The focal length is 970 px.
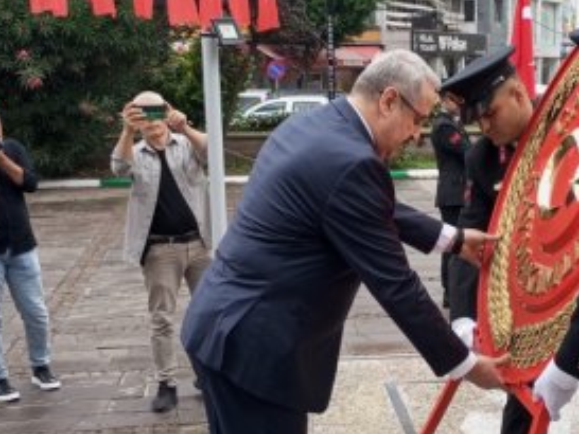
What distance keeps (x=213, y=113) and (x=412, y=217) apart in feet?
8.75

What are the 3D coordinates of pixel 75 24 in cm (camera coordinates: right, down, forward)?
(-348, -319, 1638)

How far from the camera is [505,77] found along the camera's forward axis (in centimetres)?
353

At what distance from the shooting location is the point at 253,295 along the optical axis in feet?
8.98

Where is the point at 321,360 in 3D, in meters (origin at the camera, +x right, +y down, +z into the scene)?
(0.10, 0.41, 2.82)

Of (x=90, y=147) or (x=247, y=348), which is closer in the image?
(x=247, y=348)

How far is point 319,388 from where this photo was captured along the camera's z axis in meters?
2.82

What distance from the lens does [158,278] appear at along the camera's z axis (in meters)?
5.75

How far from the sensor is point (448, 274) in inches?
188

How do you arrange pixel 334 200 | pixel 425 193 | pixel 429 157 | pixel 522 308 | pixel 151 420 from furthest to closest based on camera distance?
pixel 429 157, pixel 425 193, pixel 151 420, pixel 522 308, pixel 334 200

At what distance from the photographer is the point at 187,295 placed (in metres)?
8.56

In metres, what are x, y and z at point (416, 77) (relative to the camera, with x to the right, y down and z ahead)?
(0.36, -0.40, 2.74)

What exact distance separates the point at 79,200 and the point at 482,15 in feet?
116

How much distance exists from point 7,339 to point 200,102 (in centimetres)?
1252

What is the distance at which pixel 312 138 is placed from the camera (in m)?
2.71

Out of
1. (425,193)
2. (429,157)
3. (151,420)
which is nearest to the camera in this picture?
(151,420)

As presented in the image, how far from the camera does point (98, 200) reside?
52.7 ft

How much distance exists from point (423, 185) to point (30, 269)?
454 inches

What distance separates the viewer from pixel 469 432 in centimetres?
490

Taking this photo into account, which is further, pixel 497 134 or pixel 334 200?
pixel 497 134

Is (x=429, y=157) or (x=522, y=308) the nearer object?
(x=522, y=308)

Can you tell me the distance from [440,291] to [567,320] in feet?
20.3

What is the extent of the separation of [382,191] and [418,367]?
11.9 ft
